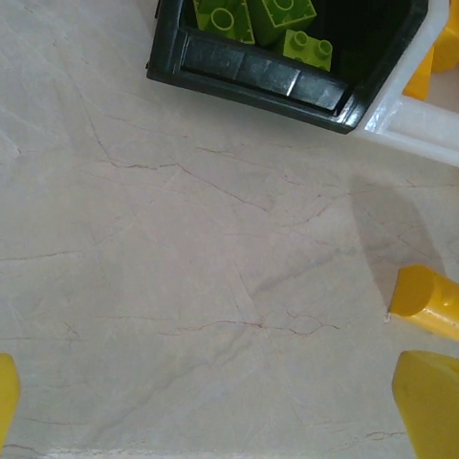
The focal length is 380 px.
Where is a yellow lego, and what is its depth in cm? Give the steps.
Position in the image: (437, 304)
Edges: (429, 330), (450, 279)
Apparent span = √((450 - 429)² + (330 - 279)²) = 55 px
Actual span ≈ 3.3 cm
Depth = focal length · actual span / apparent span = 380 · 3.3 / 55 = 22.8 cm
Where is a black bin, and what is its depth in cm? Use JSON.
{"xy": [284, 81], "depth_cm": 19.5}
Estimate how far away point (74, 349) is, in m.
0.186
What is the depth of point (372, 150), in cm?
25.2
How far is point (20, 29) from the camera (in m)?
0.199
